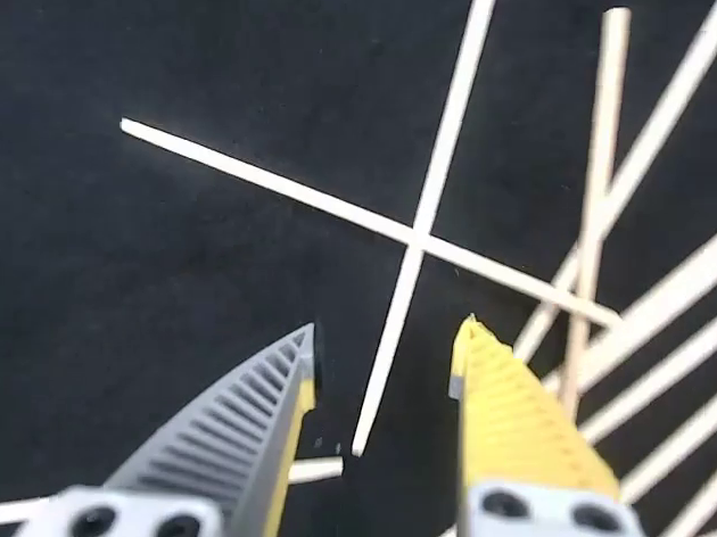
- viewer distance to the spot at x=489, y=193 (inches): 8
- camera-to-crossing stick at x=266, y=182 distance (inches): 7
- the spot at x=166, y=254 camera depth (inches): 7
